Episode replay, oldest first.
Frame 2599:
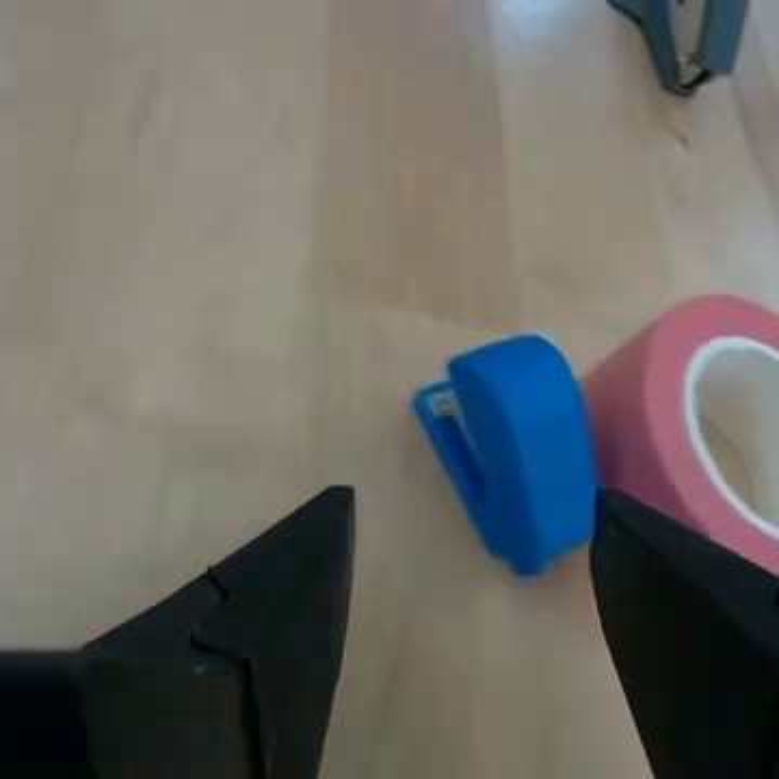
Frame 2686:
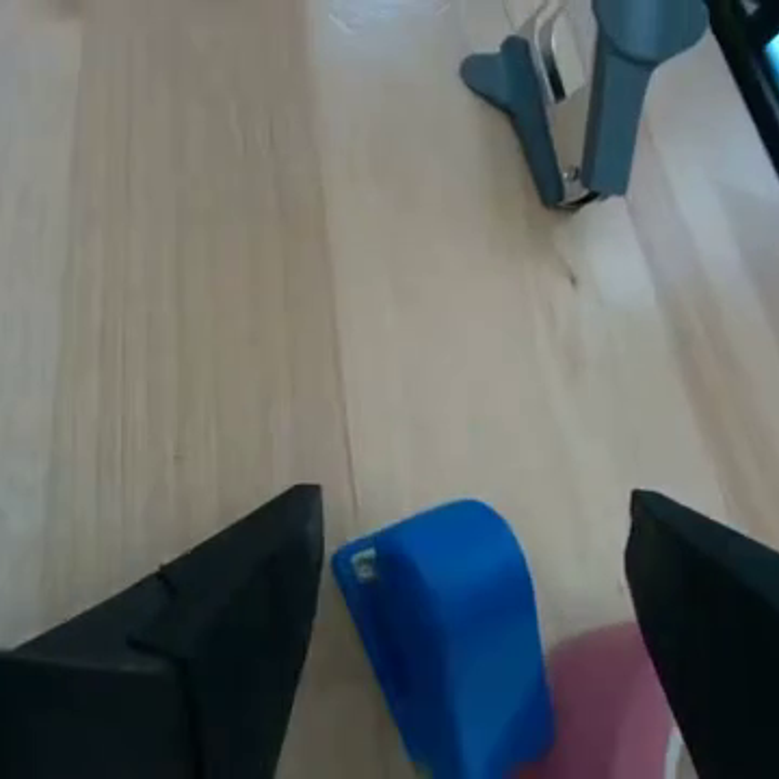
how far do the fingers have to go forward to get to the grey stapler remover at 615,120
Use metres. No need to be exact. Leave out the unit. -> 0.08
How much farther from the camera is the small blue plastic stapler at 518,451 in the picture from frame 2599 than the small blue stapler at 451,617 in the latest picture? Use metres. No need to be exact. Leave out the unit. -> 0.02
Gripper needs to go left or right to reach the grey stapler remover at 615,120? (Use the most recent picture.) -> right
